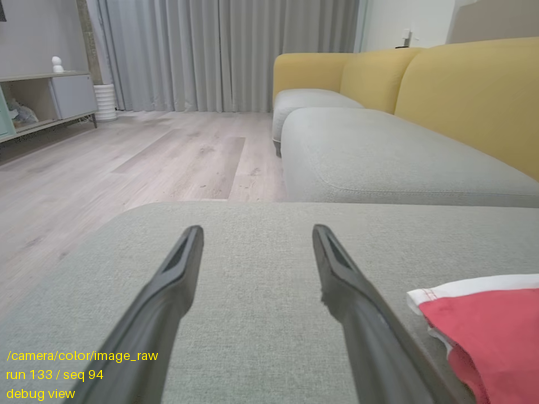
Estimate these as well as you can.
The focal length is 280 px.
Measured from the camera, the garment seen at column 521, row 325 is 17 centimeters away.
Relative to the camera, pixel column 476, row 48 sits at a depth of 101 centimeters.
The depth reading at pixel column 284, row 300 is 24 centimeters.
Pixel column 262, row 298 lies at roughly 24 centimeters from the camera.
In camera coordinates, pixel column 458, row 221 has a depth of 38 centimeters.
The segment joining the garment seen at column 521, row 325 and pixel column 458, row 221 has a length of 24 centimeters.
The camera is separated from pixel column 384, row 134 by 91 centimeters.
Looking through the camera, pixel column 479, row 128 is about 91 centimeters away.
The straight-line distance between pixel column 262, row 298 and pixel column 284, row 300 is 2 centimeters.
